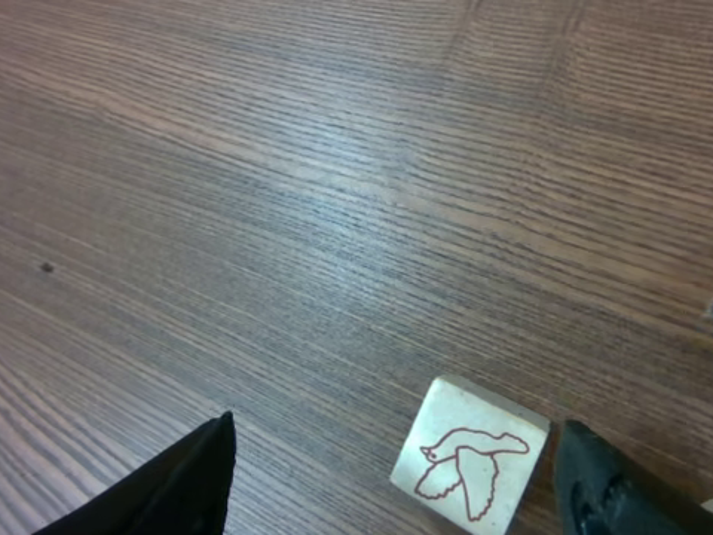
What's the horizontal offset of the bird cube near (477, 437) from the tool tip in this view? 2.0 centimetres right
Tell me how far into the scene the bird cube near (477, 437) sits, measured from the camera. 11.6 centimetres
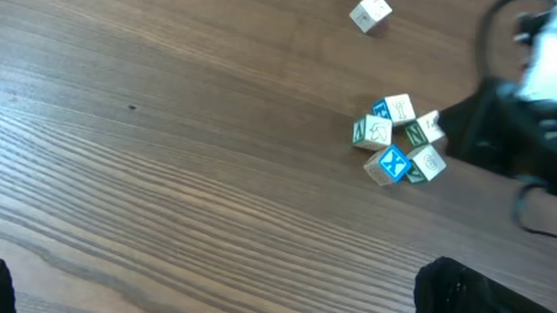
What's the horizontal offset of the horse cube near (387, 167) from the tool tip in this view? 17.1 centimetres right
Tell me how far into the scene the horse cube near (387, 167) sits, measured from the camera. 44.5 centimetres
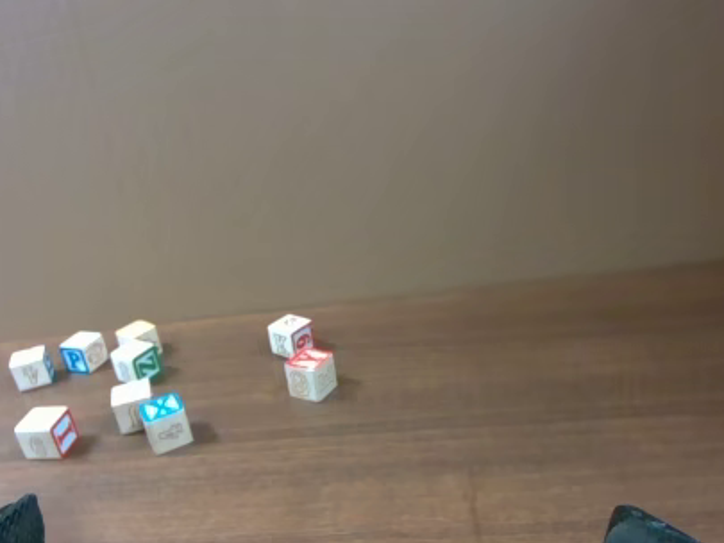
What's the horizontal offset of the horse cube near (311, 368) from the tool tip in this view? 1.1 centimetres left
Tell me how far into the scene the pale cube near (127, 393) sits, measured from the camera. 46.1 centimetres
